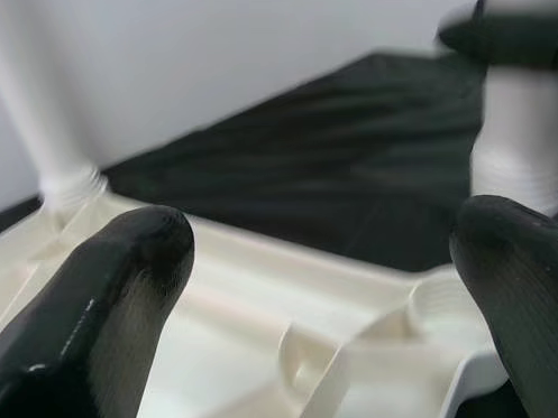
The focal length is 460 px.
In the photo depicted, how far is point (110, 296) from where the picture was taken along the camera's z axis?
6.4 cm

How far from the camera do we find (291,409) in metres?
0.203

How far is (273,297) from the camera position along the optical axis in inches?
9.86

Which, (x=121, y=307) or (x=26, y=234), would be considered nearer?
(x=121, y=307)

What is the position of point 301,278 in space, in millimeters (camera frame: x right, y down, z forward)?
(12, 37, 249)

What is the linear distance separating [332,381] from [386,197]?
17.7cm

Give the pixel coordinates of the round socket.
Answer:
(448, 307)

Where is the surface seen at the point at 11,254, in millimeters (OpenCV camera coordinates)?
(-204, 35, 350)

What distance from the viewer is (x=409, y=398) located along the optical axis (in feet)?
0.611

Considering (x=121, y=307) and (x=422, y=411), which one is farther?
(x=422, y=411)

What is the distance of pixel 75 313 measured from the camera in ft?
0.200

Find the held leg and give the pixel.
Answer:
(526, 132)

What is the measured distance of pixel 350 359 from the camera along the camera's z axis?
0.208m

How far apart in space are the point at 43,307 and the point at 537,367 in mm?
73

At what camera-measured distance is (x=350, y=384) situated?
0.653 ft

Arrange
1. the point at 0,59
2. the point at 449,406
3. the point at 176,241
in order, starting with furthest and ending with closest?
the point at 0,59 > the point at 449,406 > the point at 176,241

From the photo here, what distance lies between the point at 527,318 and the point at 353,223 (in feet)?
0.823

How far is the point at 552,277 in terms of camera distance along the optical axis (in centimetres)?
6.8
